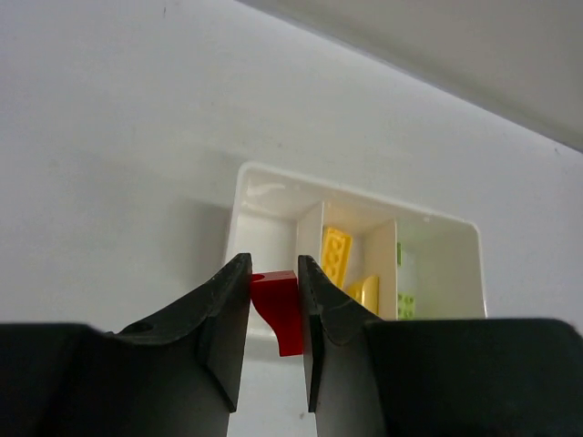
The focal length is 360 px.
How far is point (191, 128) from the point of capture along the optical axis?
0.391m

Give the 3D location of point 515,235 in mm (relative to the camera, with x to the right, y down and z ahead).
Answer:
(334, 18, 532)

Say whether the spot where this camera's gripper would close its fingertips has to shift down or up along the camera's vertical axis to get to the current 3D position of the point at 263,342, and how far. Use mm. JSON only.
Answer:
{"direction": "down", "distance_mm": 101}

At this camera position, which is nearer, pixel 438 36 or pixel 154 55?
pixel 154 55

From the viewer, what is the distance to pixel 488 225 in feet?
1.701

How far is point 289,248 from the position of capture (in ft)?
1.266

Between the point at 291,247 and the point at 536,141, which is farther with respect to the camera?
the point at 536,141

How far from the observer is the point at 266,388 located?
0.339 metres

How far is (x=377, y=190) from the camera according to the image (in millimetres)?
461

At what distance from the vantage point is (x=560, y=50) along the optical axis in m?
0.508

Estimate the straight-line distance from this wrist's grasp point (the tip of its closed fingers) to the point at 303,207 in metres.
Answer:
0.214

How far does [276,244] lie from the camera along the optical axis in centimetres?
38.2

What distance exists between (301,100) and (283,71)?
0.152 feet

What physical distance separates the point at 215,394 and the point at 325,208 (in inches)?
11.33

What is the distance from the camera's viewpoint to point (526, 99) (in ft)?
1.981

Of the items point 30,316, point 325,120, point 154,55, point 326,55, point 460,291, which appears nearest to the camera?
point 30,316

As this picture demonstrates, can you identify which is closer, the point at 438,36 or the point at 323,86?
the point at 323,86

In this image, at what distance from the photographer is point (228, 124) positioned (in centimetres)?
40.9

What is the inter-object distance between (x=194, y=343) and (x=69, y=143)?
0.352 meters

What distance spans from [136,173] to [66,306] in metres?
0.137

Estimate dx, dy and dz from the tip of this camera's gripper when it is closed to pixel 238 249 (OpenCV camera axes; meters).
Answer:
(-0.051, 0.011, 0.215)

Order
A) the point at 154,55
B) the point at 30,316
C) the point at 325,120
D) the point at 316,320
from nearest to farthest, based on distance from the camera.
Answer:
the point at 316,320
the point at 30,316
the point at 154,55
the point at 325,120

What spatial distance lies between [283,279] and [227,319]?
0.041 m

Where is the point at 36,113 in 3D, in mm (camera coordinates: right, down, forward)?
(-246, -106, 337)

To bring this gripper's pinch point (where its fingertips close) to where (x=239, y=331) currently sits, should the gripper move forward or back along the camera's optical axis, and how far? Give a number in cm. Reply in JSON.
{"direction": "back", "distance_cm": 3.2}

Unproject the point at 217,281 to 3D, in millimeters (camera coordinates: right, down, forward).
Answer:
(-23, 18, 109)

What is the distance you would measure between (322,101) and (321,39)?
107 millimetres
